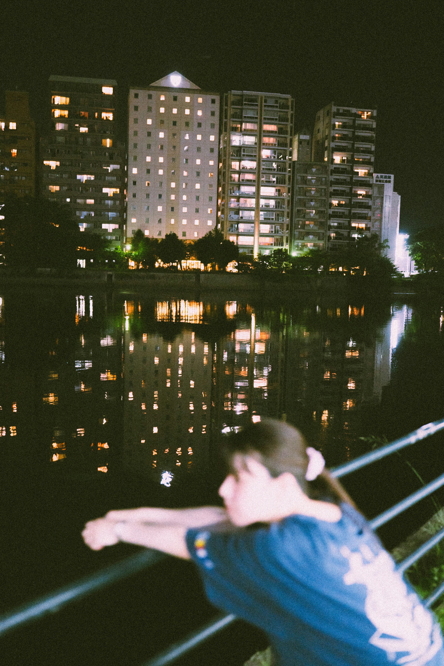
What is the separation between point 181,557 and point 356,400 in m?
13.0

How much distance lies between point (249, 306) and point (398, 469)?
130ft

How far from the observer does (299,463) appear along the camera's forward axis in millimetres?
1443

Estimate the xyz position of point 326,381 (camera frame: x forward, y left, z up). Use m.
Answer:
(16.02, -3.11, -1.43)

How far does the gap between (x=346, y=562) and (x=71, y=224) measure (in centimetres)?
6609

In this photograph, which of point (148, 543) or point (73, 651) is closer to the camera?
point (148, 543)

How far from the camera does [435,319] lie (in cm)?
3984

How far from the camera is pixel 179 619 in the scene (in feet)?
16.2

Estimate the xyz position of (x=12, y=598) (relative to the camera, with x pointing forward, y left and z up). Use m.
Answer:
(4.99, 1.95, -2.47)

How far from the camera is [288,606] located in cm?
138

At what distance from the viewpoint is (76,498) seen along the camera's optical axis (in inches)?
295

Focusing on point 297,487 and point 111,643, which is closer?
point 297,487

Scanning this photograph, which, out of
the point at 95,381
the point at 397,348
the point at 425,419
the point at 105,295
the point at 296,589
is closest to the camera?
the point at 296,589

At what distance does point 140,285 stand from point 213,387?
167 ft

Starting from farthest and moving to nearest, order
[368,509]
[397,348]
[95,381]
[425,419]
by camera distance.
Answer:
[397,348], [95,381], [425,419], [368,509]

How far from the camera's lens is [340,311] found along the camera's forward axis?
4525cm

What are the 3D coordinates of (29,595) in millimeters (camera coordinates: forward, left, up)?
(5043, 1809, -2463)

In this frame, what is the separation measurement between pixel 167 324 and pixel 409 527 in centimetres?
2263

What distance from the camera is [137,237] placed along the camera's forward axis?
77.8 m

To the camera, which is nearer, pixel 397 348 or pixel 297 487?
pixel 297 487

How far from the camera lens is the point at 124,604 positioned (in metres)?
5.18

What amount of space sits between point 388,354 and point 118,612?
18.2 metres

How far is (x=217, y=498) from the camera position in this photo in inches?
304
